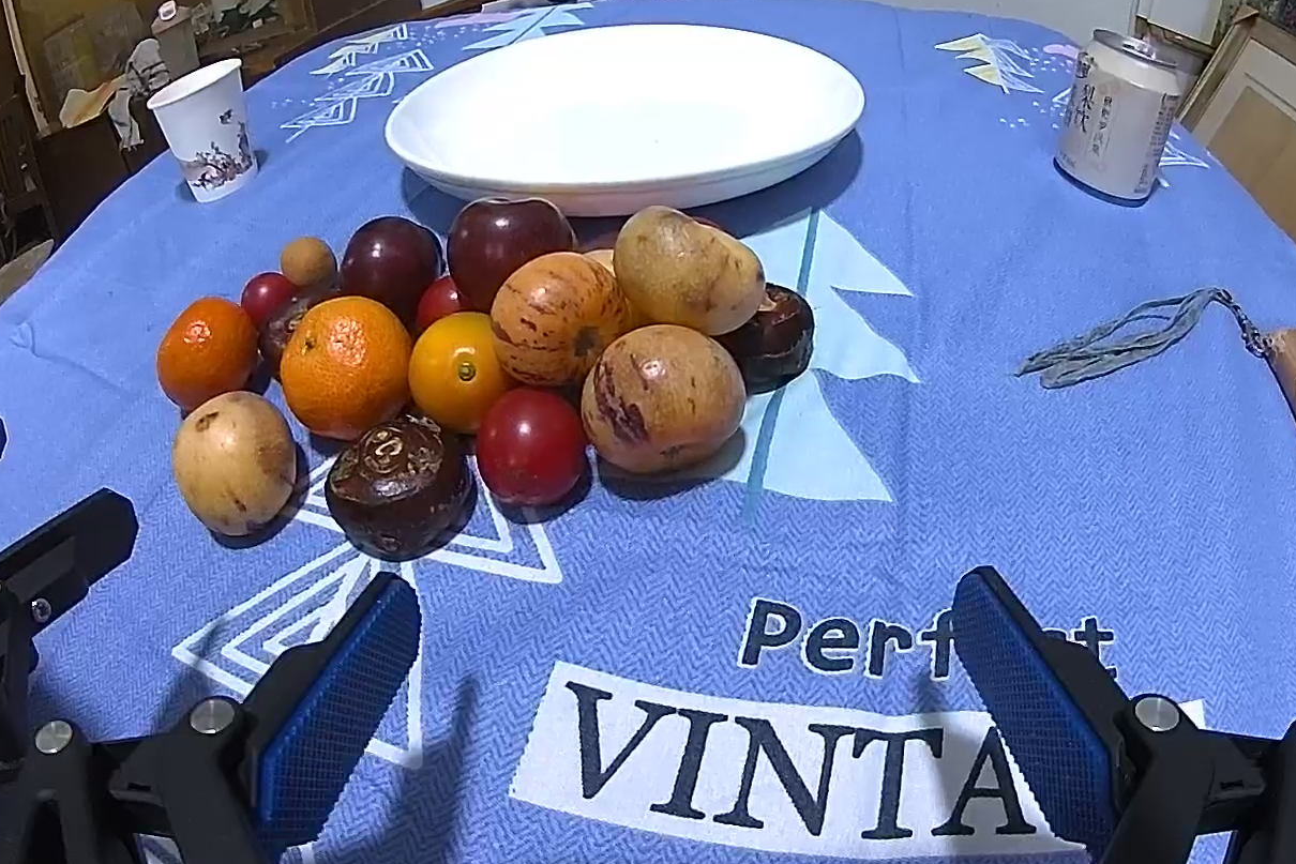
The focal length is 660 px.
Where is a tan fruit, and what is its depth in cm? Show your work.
Pixel: (664, 396)
Opposite edges: (585, 424), (738, 373)
Size in the image = √((738 - 585)² + (424 - 373)²) = 161 px
Real size ≈ 4.2 cm
Distance = focal length × real size / size in the image = 660 × 4.2 / 161 = 17.2 cm
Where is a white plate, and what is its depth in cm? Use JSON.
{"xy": [605, 121], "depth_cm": 35.9}
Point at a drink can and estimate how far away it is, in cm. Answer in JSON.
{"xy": [1123, 111], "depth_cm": 27.7}
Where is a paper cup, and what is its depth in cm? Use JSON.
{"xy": [200, 111], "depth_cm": 30.7}
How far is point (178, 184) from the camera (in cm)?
37.2
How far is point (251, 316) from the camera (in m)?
0.225
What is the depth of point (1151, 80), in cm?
25.9
